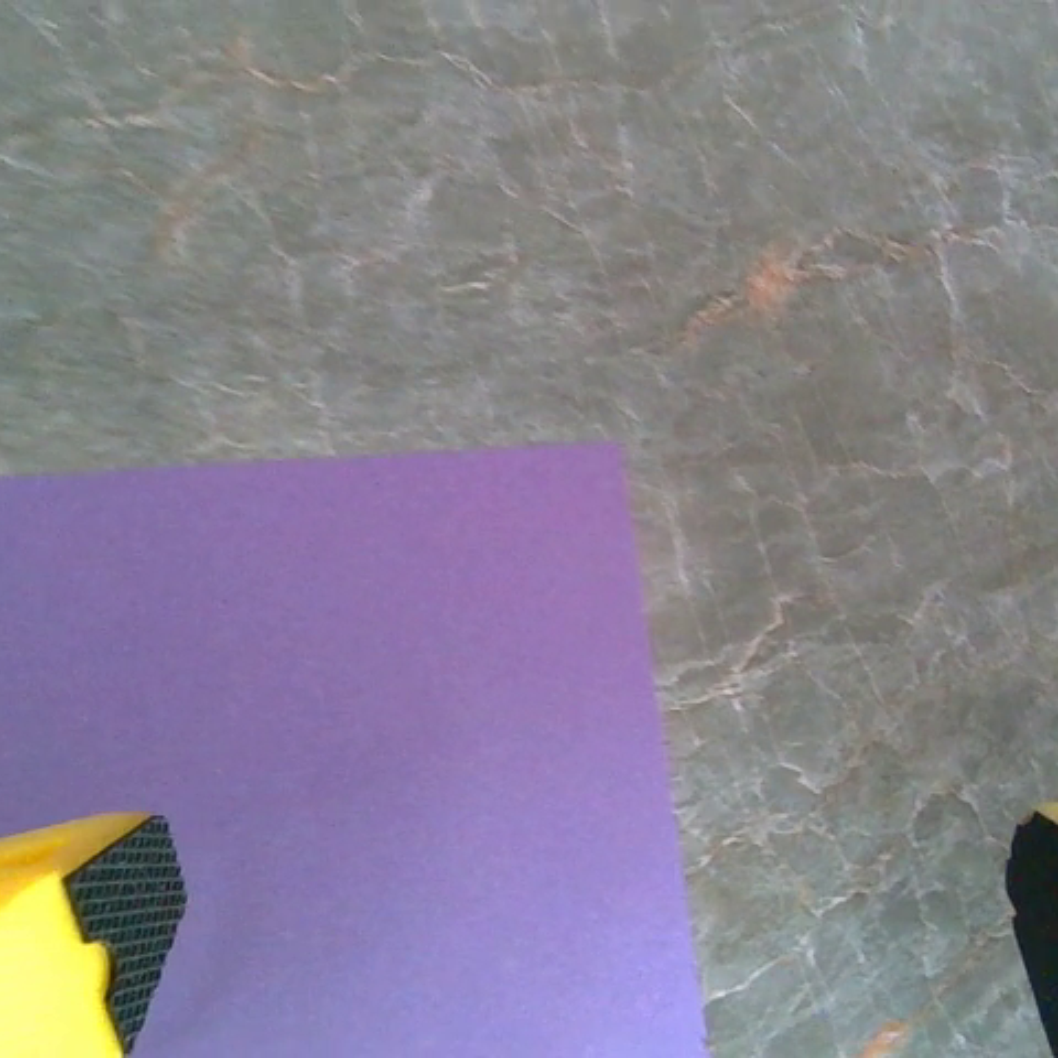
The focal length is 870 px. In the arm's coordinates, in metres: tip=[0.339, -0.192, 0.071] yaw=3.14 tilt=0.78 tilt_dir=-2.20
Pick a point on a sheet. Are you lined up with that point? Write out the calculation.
Sheet: at (274, 750)
Spot straight below the gripper: (405, 788)
Error right in the image ≈ -0.021 m
Error up in the image ≈ 0.008 m
Image right, in the arm's axes = (cos(yaw), sin(yaw)) = (cos(3.14), sin(3.14)) = (-1.000, 0.002)
Image up, in the arm's axes = (-sin(yaw), cos(yaw)) = (-0.002, -1.000)
Move = error right × image right + error up × image up = -0.021 × (-1.000, 0.002) + 0.008 × (-0.002, -1.000) = (0.021, -0.008) m
Target = tip + move = (0.339, -0.192) + (0.021, -0.008) = (0.360, -0.200) m
Distance to move = √(0.021² + (-0.008)²) = 0.022 m
Lined up (within 0.02 m)? 0.022 ≥ 0.02, so no
